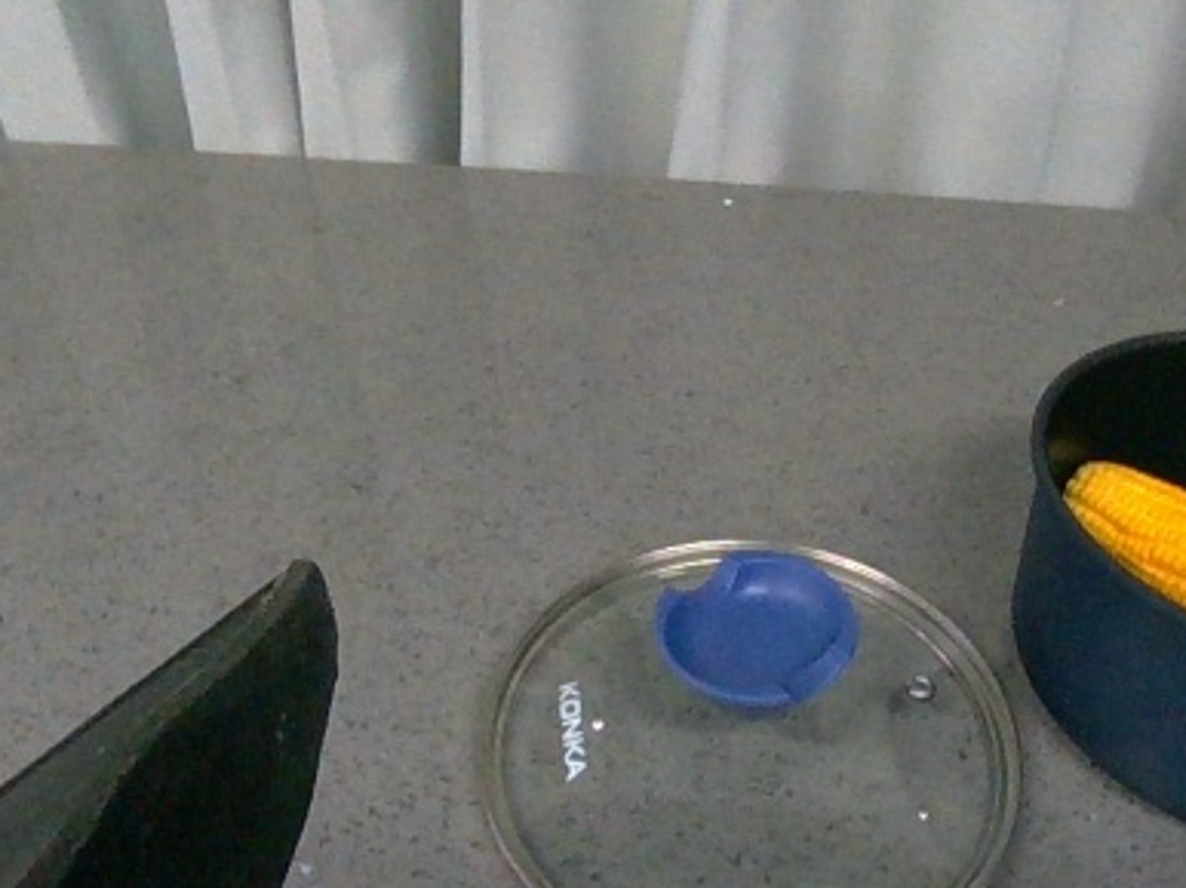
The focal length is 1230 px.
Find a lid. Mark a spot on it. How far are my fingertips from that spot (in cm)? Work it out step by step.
Where the fingertips would meet: pixel (808, 614), depth ≈ 10.2 cm
Lid: pixel (754, 751), depth ≈ 38.5 cm
Forward = object depth − fingertip depth = 38.5 − 10.2 = 28.3 cm
Right of the fingertips ≈ 0.8 cm
Down from the fingertips ≈ 10.3 cm
Straight-line distance = √(forward² + right² + down²) = √(28.3² + 0.8² + 10.3²) = 30.1 cm
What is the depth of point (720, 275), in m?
0.655
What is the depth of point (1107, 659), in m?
0.360
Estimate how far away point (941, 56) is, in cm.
69.3
